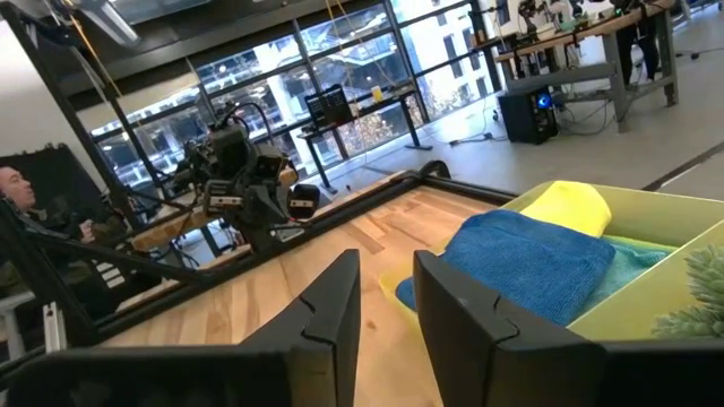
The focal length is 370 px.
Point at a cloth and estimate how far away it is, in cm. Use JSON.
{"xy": [569, 207], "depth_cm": 38.6}
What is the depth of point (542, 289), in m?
0.310
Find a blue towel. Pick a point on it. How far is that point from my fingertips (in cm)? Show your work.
Where the fingertips would meet: at (395, 265), depth ≈ 10.9 cm
Blue towel: at (536, 260), depth ≈ 33.3 cm
Forward = object depth - fingertip depth = 33.3 - 10.9 = 22.4 cm
Right of the fingertips ≈ 15.0 cm
Down from the fingertips ≈ 3.4 cm
Straight-line distance = √(forward² + right² + down²) = √(22.4² + 15.0² + 3.4²) = 27.2 cm
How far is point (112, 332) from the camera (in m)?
0.688
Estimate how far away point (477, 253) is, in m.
0.364
